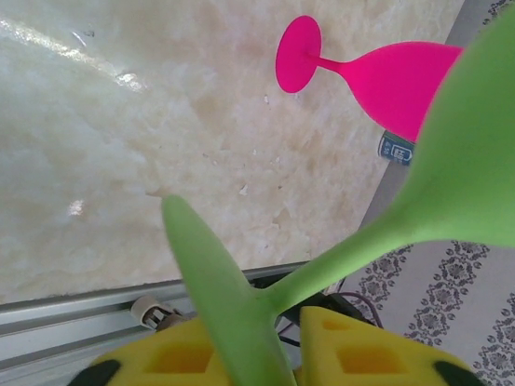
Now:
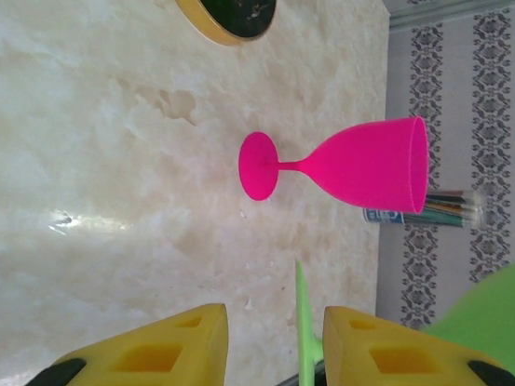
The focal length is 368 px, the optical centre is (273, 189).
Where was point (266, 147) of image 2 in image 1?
[313, 37]
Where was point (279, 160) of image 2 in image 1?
[321, 56]
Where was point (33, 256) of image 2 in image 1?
[47, 58]
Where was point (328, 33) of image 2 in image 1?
out of view
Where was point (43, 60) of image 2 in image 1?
out of view
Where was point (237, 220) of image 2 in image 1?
[259, 104]
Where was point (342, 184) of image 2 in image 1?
[379, 99]
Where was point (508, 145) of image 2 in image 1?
out of view
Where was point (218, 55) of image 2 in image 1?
out of view
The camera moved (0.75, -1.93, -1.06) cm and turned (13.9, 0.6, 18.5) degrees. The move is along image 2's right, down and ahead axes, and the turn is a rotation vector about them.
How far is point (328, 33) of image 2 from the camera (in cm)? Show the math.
Match in image 1: out of view, so can't triangulate
Depth ~ 55.5 cm
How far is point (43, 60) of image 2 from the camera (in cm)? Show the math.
Match in image 1: out of view, so can't triangulate
Depth ~ 21.3 cm
